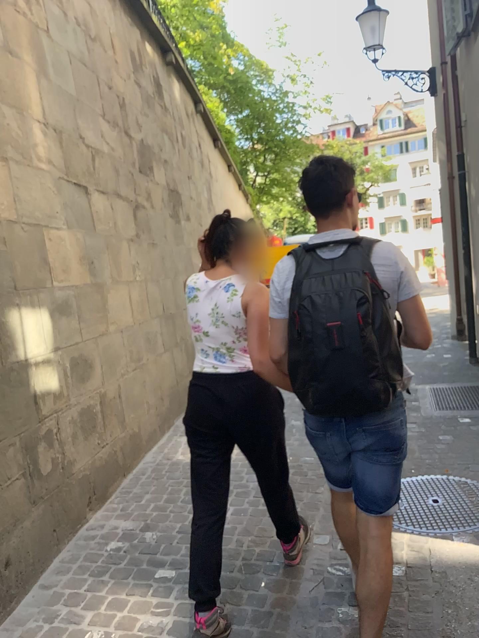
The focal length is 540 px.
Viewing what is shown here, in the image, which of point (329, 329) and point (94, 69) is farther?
point (94, 69)

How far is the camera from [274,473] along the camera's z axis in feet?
7.41

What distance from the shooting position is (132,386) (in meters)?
4.22

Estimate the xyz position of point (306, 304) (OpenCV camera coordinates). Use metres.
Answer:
(0.20, -0.04, 1.62)

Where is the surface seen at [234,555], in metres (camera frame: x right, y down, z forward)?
(-0.03, 1.18, 2.64)

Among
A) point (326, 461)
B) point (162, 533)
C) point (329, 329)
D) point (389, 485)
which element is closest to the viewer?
point (329, 329)

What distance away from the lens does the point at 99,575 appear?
2.56 metres

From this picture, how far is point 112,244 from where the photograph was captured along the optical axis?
4070 mm

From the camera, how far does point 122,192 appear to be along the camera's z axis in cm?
445

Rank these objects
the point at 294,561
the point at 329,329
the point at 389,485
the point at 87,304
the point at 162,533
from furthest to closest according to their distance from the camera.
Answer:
the point at 87,304, the point at 162,533, the point at 294,561, the point at 389,485, the point at 329,329

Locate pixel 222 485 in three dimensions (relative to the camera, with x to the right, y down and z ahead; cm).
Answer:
(-7, 67, 213)

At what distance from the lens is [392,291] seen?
1.71m

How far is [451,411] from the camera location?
4.52m

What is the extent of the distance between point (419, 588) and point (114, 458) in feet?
7.05

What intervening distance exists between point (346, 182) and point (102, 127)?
3031 mm

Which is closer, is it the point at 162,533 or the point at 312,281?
the point at 312,281

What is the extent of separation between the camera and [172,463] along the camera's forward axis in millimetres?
3961

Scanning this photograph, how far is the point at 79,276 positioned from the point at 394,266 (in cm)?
226

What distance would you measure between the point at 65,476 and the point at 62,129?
7.06ft

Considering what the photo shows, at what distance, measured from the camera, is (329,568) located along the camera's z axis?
2.50 m

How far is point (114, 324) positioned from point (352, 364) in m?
2.69

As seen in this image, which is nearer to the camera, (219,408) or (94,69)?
(219,408)

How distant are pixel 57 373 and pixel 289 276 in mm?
1782
